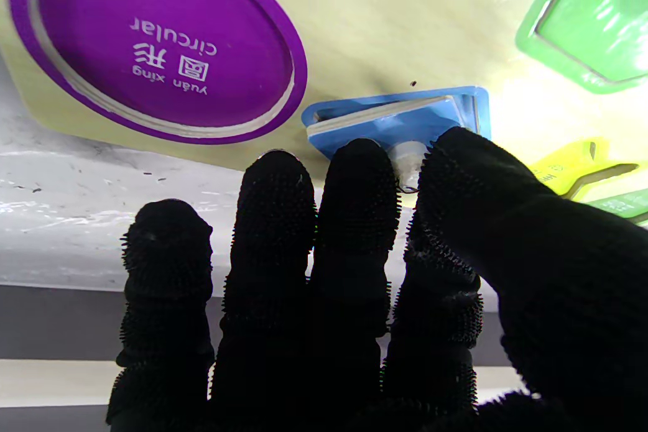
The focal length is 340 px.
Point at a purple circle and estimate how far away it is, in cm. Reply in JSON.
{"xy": [196, 59], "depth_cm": 6.4}
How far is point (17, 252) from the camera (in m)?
0.204
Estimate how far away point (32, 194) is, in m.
0.128
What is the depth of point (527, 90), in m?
0.072
